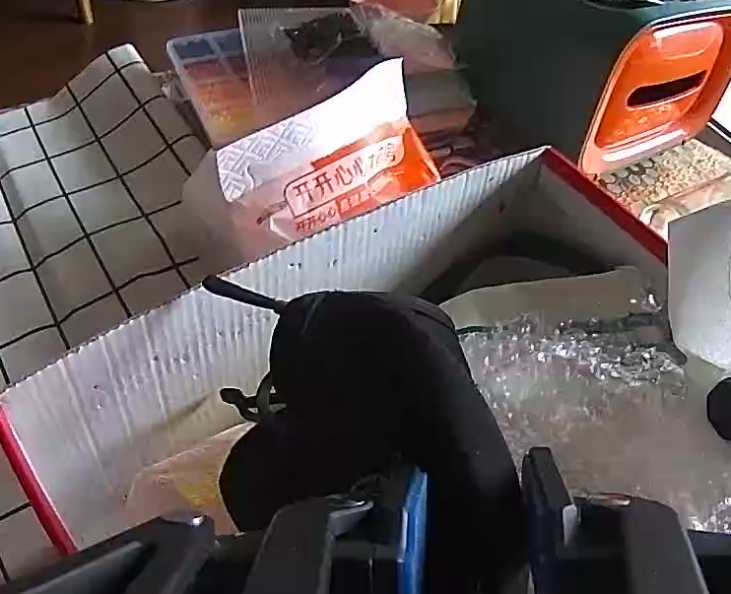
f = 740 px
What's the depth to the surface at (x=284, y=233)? Roughly 35.0 cm from the viewpoint.
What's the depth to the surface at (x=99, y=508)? Roughly 30.3 cm from the viewpoint.
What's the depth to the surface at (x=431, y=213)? Roughly 33.0 cm from the viewpoint.
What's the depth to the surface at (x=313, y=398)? Roughly 15.8 cm from the viewpoint.
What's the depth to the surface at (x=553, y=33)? Roughly 44.2 cm from the viewpoint.
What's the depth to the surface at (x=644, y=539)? Roughly 8.4 cm from the viewpoint.
